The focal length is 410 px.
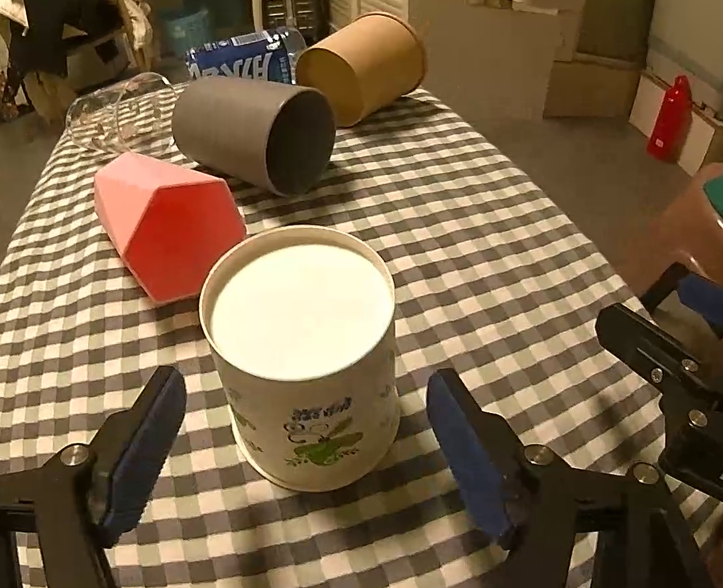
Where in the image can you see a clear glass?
(114, 119)

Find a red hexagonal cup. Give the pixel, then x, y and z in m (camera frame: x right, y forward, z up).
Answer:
[167,225], at (-0.087, 0.167, 0.030)

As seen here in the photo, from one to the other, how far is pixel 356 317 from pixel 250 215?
165mm

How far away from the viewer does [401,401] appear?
0.560 ft

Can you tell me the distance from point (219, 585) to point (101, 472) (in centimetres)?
9.0

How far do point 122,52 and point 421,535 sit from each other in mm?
2443

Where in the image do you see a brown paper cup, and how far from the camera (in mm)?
(363, 69), 271 mm

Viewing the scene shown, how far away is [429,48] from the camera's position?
3.671 feet

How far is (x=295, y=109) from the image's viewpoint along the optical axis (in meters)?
0.243

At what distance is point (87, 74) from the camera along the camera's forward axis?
1616mm

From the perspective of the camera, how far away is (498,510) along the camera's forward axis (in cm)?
7.0

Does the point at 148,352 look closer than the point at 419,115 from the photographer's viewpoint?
Yes

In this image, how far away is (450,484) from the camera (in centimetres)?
14.7

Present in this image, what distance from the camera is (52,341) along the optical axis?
17.8 cm

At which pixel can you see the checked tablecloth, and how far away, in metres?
(486, 245), 0.230 metres

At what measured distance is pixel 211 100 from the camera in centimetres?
22.5

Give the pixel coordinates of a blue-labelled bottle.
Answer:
(240, 63)

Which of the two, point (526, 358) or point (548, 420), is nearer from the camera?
point (548, 420)

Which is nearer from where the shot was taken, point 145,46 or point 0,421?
point 0,421

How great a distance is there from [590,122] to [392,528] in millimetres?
1847

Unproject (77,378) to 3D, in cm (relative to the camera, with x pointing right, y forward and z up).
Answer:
(-14.0, 16.6, -4.6)

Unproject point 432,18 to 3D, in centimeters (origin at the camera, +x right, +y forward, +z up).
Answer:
(24.9, 104.1, 83.5)

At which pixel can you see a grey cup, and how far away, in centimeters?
(253, 136), 21.0 centimeters
